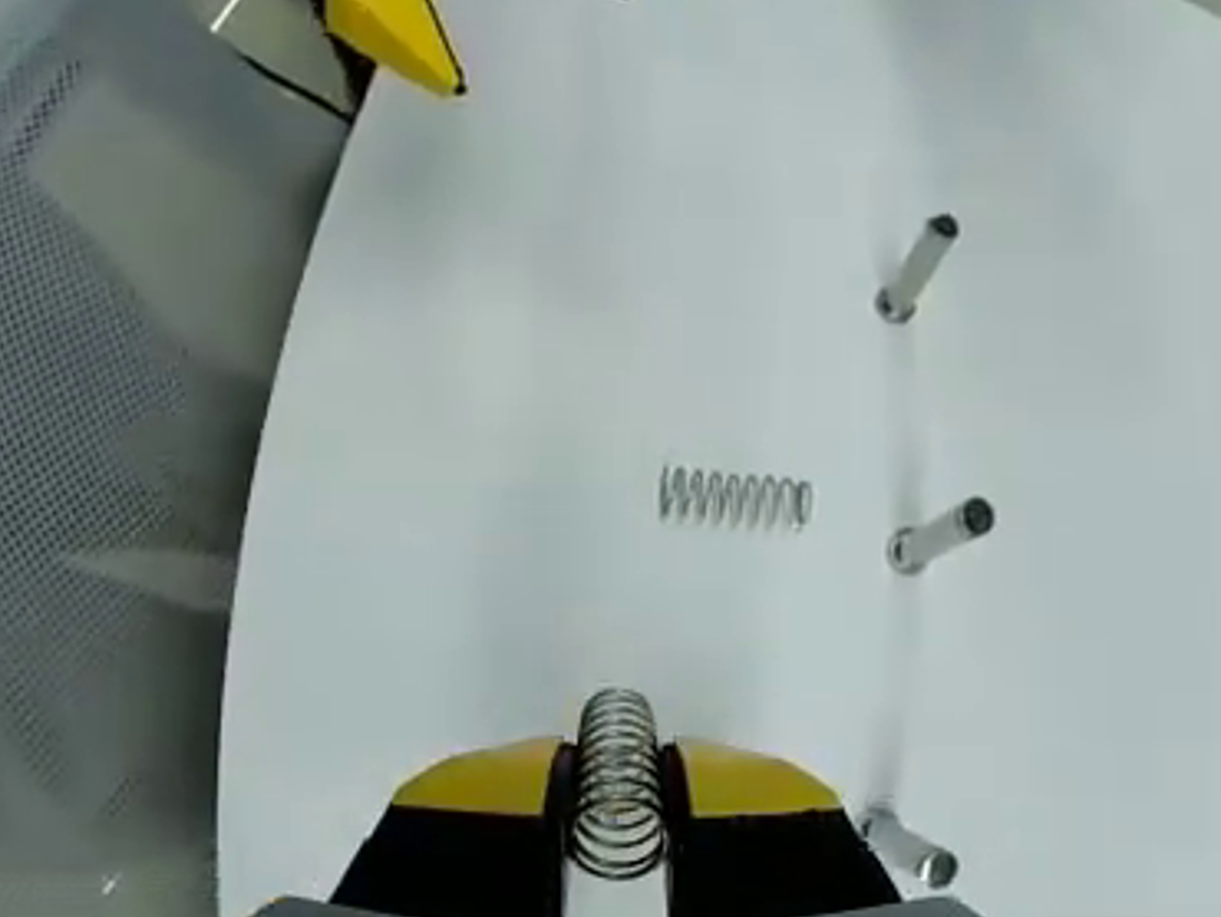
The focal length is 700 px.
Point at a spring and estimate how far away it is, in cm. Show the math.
Position in the image: (704, 496)
Edge pixels: (658, 492), (809, 506)
Apparent size = √((809 − 658)² + (506 − 492)²) = 152 px
True size ≈ 5.4 cm
Distance from the camera = focal length × true size / apparent size = 700 × 5.4 / 152 = 24.9 cm
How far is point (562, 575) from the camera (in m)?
0.237
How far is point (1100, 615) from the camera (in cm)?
22.0
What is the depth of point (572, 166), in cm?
29.3
